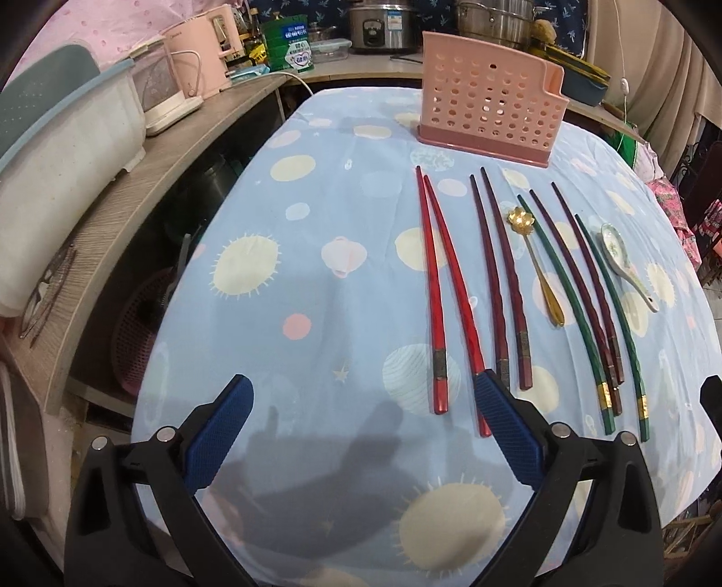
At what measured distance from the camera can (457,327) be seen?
176 millimetres

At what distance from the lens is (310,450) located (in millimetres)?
139

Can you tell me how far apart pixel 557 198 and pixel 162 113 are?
69.9cm

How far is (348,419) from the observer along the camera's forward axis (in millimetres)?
149

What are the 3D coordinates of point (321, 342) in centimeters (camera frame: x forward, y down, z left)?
(17.6, 3.2, 2.6)

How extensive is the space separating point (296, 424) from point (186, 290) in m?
0.15

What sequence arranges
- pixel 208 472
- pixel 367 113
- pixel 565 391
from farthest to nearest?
1. pixel 367 113
2. pixel 565 391
3. pixel 208 472

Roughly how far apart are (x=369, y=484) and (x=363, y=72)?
2.425 ft

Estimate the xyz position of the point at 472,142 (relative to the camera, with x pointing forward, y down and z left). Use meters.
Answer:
(0.286, -0.185, -0.135)

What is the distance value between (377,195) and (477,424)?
0.21 metres

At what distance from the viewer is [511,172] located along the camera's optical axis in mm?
269

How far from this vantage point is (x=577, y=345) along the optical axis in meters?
0.16

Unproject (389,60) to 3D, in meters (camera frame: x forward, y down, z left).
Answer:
(0.597, -0.679, -0.079)

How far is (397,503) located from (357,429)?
0.05 metres

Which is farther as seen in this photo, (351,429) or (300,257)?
(300,257)

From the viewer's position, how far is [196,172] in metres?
0.47

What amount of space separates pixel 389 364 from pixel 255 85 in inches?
24.60

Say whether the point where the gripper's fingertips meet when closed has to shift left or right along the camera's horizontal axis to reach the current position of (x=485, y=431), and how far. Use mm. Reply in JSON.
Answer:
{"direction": "right", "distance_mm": 73}

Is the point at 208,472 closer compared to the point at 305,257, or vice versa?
the point at 208,472

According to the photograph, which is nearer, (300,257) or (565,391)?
(565,391)

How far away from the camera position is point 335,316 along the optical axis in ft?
0.61

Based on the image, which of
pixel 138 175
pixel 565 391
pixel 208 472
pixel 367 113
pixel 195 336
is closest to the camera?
pixel 208 472

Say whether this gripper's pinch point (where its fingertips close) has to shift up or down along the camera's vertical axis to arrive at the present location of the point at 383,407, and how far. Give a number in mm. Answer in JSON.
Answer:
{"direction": "down", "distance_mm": 32}

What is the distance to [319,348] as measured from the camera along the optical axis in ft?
0.57

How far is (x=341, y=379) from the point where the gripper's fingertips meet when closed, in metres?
0.04

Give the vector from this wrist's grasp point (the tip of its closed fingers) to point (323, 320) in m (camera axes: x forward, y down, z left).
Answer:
(0.054, -0.016, 0.025)

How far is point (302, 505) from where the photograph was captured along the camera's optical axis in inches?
4.75
